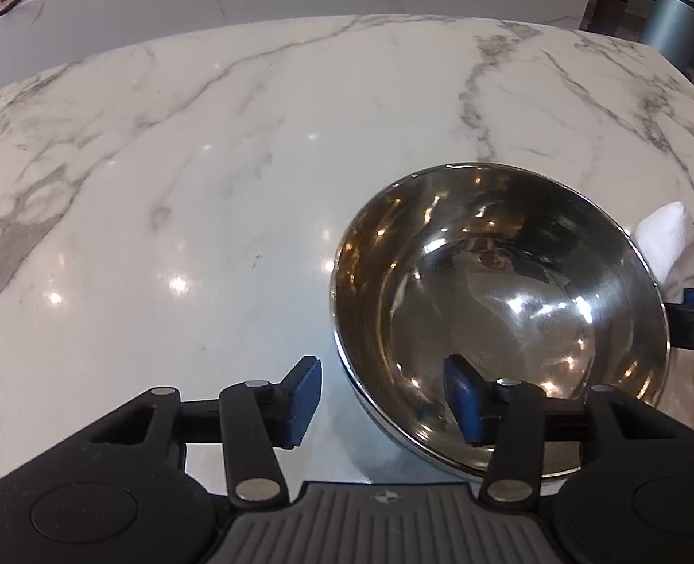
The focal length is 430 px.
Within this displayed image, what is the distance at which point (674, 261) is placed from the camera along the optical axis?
13.5 cm

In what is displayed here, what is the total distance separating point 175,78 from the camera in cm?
33.7

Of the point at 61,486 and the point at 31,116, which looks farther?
the point at 31,116

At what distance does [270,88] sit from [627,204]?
0.296m

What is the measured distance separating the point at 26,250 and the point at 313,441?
23.0cm

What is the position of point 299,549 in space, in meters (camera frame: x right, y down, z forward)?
(-0.007, 0.035, 0.048)

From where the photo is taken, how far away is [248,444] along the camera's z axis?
77mm

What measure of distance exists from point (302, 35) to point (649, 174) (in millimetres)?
353

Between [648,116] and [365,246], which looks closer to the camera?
[365,246]

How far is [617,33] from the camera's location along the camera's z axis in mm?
1330

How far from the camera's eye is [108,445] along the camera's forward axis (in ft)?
0.225

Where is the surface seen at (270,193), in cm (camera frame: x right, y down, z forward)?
(-4.8, -5.4, 25.9)

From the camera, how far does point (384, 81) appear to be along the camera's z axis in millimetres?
332

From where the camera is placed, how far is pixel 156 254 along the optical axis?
0.233m

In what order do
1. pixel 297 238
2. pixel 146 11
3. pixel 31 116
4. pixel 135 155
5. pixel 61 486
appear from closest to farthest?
pixel 61 486 < pixel 297 238 < pixel 135 155 < pixel 31 116 < pixel 146 11

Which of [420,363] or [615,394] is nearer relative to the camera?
[615,394]

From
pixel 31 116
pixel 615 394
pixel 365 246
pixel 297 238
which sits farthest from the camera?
pixel 31 116

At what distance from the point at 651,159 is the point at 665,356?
266 mm

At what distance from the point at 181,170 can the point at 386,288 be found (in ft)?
0.612

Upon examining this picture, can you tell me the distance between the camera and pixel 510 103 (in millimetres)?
324

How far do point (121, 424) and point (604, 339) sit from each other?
168 millimetres

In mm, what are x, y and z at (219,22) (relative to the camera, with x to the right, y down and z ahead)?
(-428, -820, 1152)

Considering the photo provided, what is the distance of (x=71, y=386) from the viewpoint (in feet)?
0.617
